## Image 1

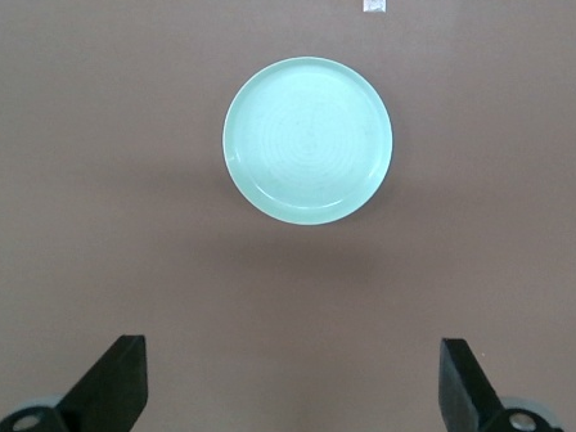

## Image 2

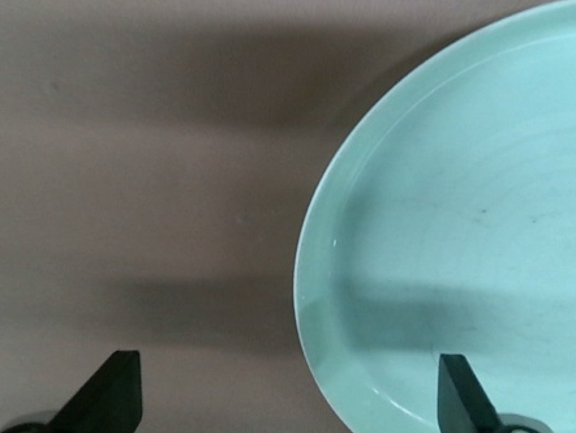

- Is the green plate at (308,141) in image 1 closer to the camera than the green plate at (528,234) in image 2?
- nope
